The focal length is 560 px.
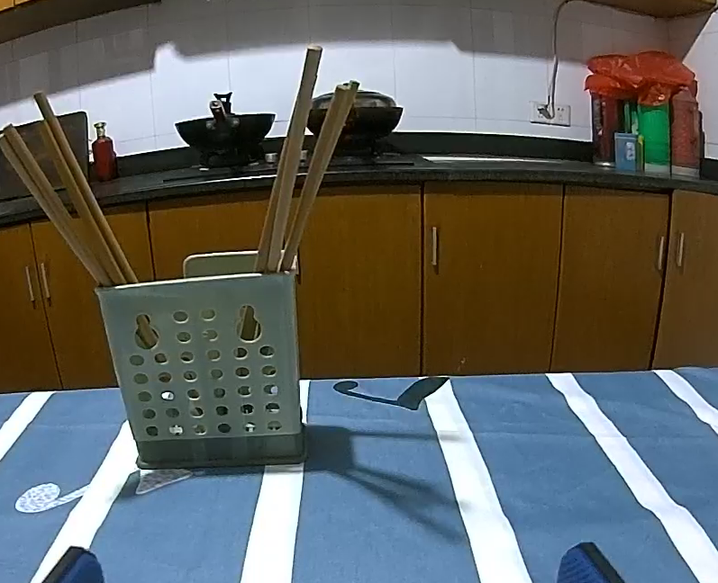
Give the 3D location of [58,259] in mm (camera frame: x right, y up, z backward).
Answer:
(-890, 129, -1486)

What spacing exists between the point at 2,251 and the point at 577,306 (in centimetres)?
178.3

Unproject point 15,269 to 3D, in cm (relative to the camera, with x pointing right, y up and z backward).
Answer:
(-105.0, 11.3, -148.1)

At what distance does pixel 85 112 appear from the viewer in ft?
6.272

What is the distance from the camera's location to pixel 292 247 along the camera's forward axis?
13.56 inches

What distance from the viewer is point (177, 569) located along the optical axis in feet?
0.910

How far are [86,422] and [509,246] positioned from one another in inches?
52.56

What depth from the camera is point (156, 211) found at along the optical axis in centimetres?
147.7

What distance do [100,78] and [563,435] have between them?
2.104 metres

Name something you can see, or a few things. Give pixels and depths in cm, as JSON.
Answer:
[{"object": "pale green perforated utensil holder", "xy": [211, 372], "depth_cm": 36.6}]

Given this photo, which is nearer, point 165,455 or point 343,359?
point 165,455

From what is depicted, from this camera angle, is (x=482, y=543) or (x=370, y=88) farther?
(x=370, y=88)

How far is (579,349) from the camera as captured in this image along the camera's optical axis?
166.9cm

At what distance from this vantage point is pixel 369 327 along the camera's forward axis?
5.295ft

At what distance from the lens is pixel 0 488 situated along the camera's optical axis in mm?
344

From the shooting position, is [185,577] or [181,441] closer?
[185,577]

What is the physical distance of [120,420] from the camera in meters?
0.449

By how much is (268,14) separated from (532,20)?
39.38 inches
